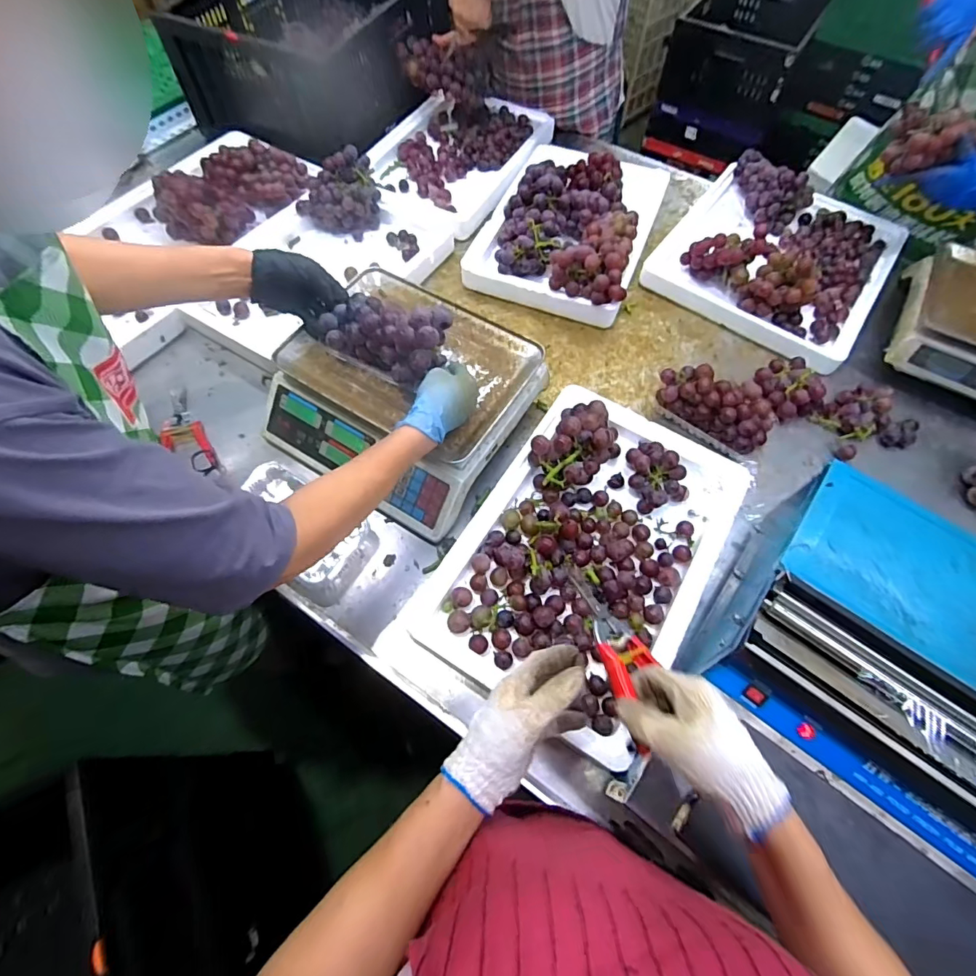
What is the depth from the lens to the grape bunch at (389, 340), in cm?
66.4
